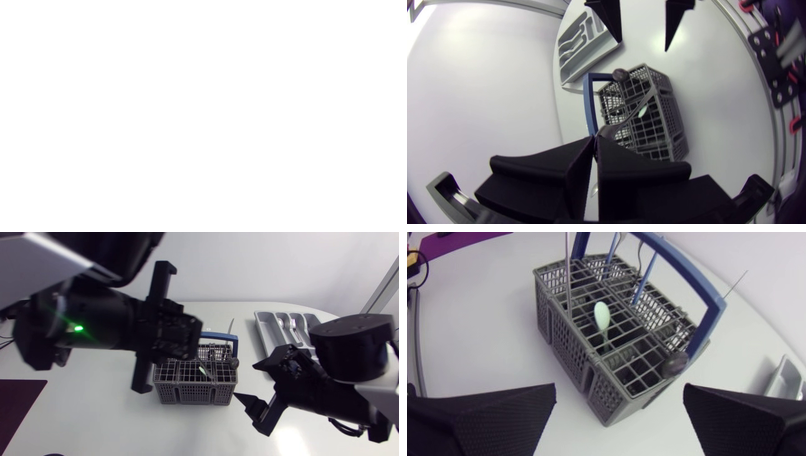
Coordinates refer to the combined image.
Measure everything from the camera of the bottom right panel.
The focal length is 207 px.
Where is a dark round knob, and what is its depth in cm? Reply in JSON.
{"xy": [673, 362], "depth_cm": 18.7}
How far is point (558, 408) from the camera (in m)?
0.267
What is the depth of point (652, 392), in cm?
19.3
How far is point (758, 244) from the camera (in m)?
0.530
